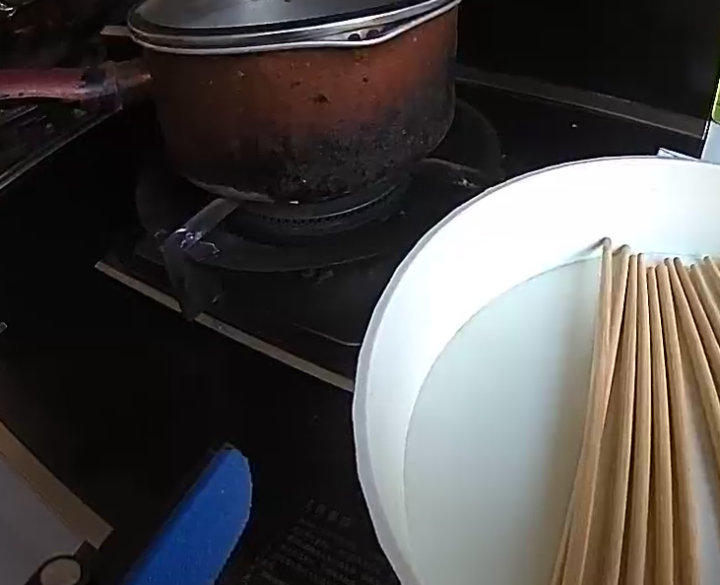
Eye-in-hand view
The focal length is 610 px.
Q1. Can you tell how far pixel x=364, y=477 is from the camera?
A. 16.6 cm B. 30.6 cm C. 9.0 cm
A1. A

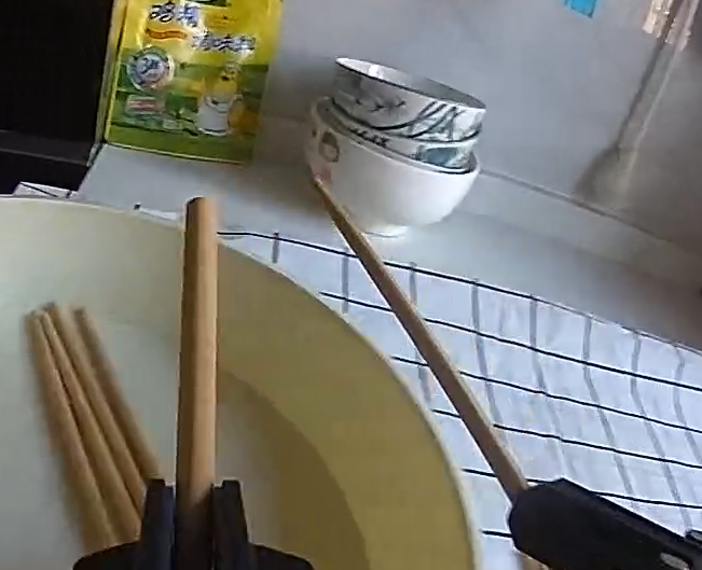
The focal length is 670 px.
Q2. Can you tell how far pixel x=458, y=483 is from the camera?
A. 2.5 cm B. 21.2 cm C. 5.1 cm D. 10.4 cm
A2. B

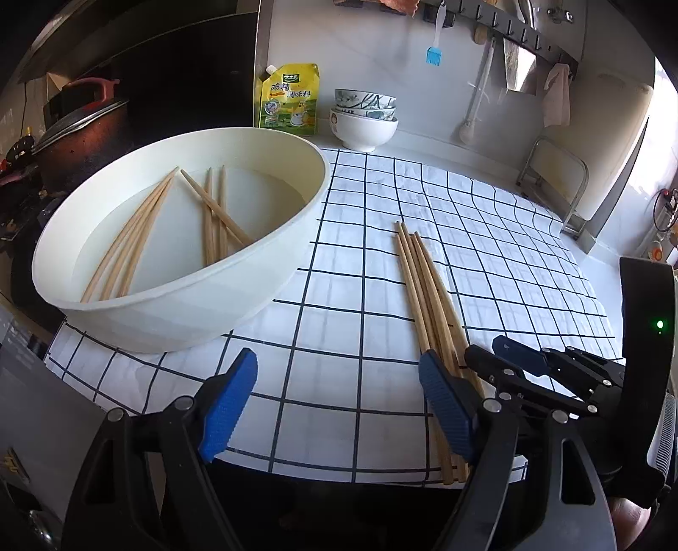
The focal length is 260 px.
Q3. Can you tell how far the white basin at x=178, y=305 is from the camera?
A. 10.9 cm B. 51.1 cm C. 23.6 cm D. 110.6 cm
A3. A

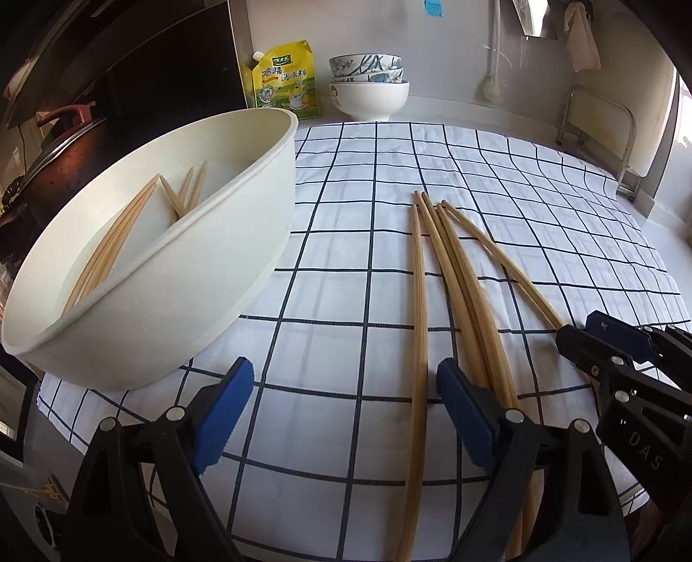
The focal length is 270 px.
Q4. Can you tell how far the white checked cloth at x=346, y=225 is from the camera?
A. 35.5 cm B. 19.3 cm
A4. B

